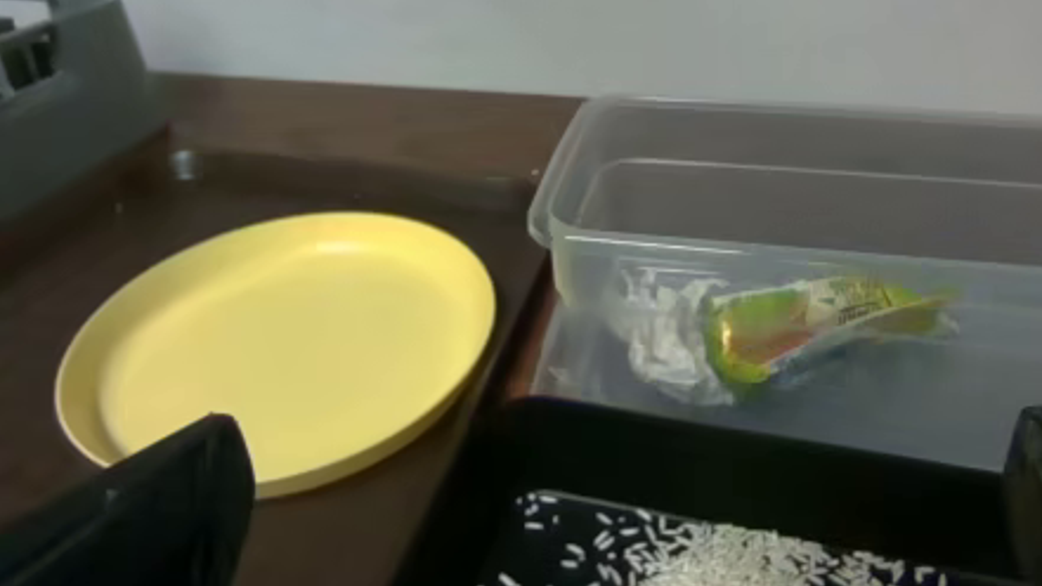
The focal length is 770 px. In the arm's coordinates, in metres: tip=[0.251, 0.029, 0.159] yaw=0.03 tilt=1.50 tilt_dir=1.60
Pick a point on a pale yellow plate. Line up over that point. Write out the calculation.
Pale yellow plate: pixel (305, 329)
Where the gripper would land: below the picture
Gap right in the picture ≈ -0.151 m
Gap up in the picture ≈ 0.226 m
Picture right, in the arm's axes = (cos(yaw), sin(yaw)) = (cos(0.03), sin(0.03)) = (1.000, 0.030)
Picture up, in the arm's axes = (-sin(yaw), cos(yaw)) = (-0.030, 1.000)
Move = gap right × picture right + gap up × picture up = -0.151 × (1.000, 0.030) + 0.226 × (-0.030, 1.000) = (-0.158, 0.221) m
Target = tip + move = (0.251, 0.029) + (-0.158, 0.221) = (0.093, 0.250) m
Distance to move = √((-0.158)² + 0.221²) = 0.272 m
Already lined up (within 0.02 m)? 0.272 ≥ 0.02, so no
